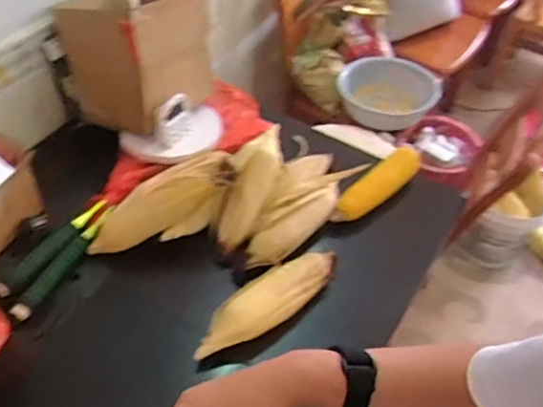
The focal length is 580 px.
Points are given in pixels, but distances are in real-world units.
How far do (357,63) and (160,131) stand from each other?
0.865 metres

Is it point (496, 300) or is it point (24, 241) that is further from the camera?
point (496, 300)

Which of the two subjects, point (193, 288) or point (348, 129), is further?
point (348, 129)

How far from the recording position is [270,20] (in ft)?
5.426

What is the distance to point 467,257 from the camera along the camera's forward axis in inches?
71.86

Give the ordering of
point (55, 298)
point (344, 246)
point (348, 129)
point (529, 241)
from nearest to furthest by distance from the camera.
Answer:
point (55, 298)
point (344, 246)
point (348, 129)
point (529, 241)

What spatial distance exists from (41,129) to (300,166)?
0.464 meters

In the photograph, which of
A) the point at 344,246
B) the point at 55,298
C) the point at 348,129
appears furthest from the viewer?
the point at 348,129

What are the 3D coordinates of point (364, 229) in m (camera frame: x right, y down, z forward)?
(0.166, 0.047, 1.041)

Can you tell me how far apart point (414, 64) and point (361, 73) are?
0.156 metres

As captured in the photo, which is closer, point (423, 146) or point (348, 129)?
point (348, 129)

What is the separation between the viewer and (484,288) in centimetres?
180.9

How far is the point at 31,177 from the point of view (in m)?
0.952

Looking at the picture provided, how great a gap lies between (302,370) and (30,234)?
27.26 inches

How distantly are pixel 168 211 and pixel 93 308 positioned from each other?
0.654 ft

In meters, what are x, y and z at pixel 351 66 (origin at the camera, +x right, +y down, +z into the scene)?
(0.232, -0.399, 1.697)

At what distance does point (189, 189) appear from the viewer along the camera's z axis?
934mm

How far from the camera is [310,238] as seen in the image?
1008mm

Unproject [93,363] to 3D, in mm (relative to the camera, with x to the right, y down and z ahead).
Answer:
(-288, 258, 922)

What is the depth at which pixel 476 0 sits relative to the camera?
2242mm

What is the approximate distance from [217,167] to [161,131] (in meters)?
0.118

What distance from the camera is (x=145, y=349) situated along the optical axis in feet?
3.149

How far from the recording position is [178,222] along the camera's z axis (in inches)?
37.67
